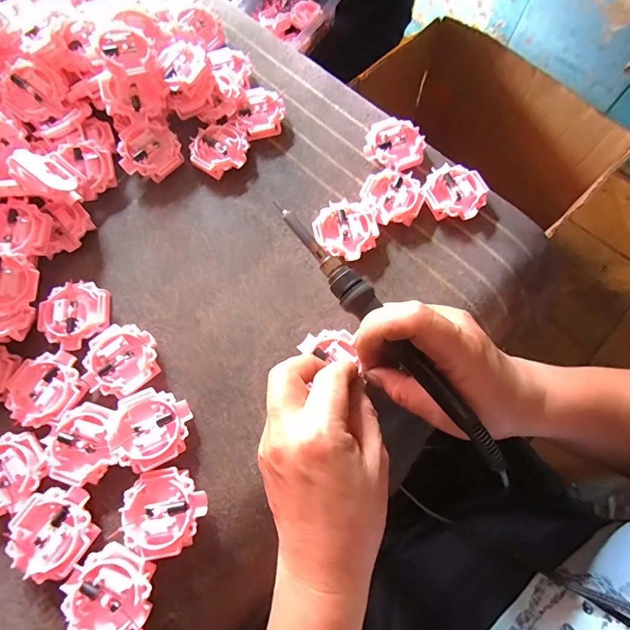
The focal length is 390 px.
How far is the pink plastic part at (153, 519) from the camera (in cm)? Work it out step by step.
Edge pixels: (185, 469), (142, 557)
Physical span ≈ 6.6 cm
Apparent span = √((185 − 142)² + (557 − 469)²) = 98 px
Depth = focal length × physical span / apparent span = 390 × 6.6 / 98 = 26.3 cm
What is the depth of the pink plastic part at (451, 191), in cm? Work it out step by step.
Edge pixels: (422, 190), (489, 190)
Physical span ≈ 5.9 cm
Apparent span = 489 − 422 = 67 px
Depth = focal length × physical span / apparent span = 390 × 5.9 / 67 = 34.3 cm
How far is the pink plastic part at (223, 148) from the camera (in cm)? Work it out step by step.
Edge pixels: (188, 147), (249, 147)
Physical span ≈ 5.6 cm
Apparent span = 249 − 188 = 61 px
Depth = focal length × physical span / apparent span = 390 × 5.6 / 61 = 35.8 cm
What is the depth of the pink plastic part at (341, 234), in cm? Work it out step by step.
Edge pixels: (329, 202), (366, 251)
Physical span ≈ 5.3 cm
Apparent span = √((366 − 329)² + (251 − 202)²) = 61 px
Depth = focal length × physical span / apparent span = 390 × 5.3 / 61 = 33.9 cm
